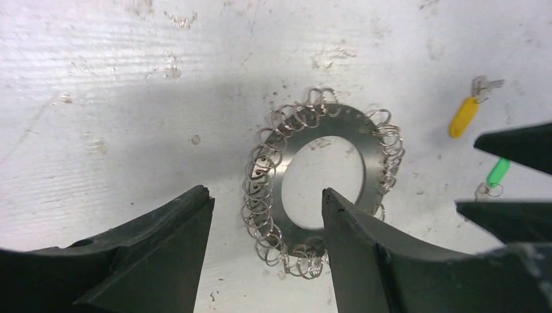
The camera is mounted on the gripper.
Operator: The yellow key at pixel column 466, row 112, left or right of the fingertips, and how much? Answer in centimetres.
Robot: 21.3 cm right.
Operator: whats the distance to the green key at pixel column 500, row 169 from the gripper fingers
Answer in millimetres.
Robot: 359 mm.
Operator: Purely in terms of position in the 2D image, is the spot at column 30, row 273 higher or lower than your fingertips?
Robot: Lower.
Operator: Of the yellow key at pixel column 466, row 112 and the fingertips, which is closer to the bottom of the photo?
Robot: The fingertips.
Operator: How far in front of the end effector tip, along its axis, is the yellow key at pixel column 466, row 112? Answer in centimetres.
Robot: 15.4 cm.
